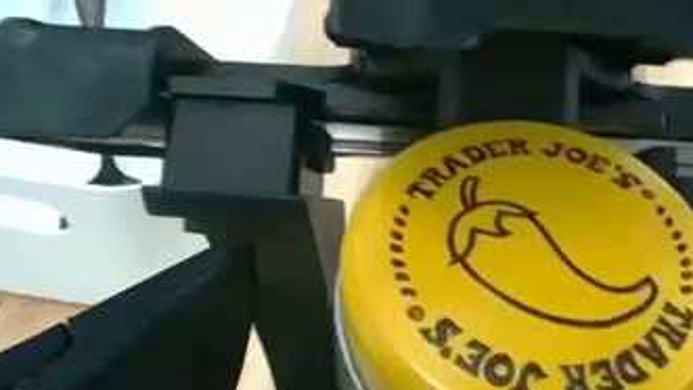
distance from camera to the spot at (386, 321)	7.7 centimeters
the spot at (285, 244) distance to camera	11.7 centimeters
depth diff the spot at (497, 225) - the spot at (685, 19)	2.2 centimeters
the spot at (650, 311) distance to camera	7.6 centimeters
